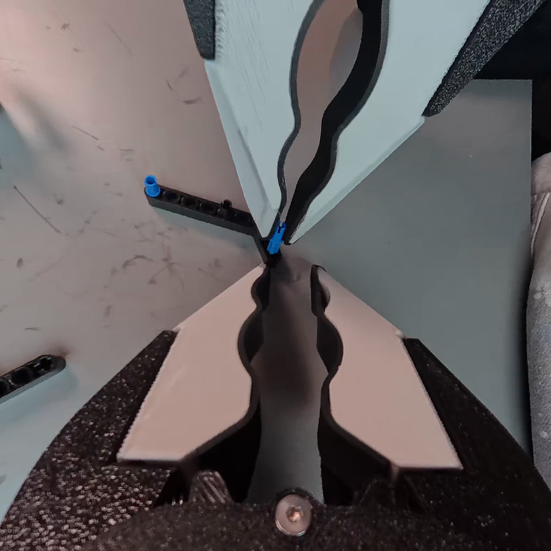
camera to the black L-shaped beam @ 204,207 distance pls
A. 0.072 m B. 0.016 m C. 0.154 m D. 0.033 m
C.
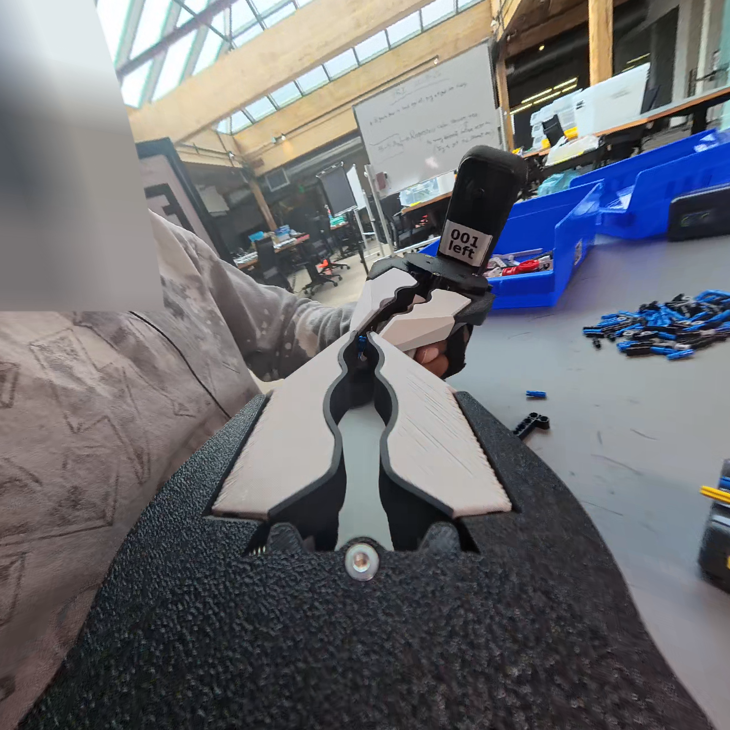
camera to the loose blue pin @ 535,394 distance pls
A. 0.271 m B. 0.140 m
A.
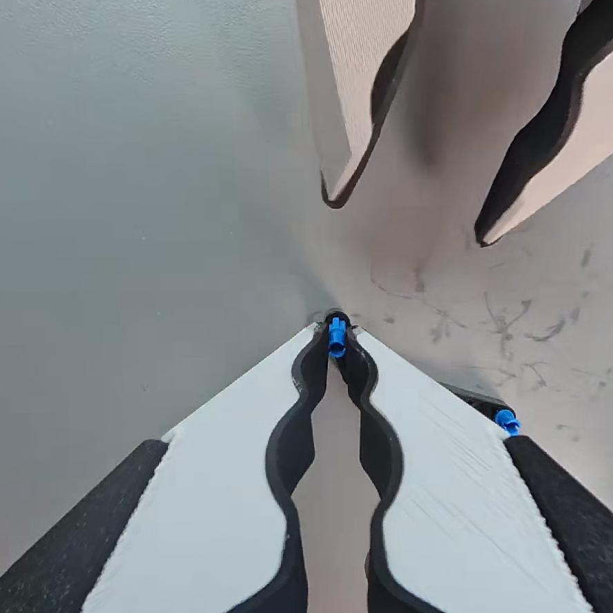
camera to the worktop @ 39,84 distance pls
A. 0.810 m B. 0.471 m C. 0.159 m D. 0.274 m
C.
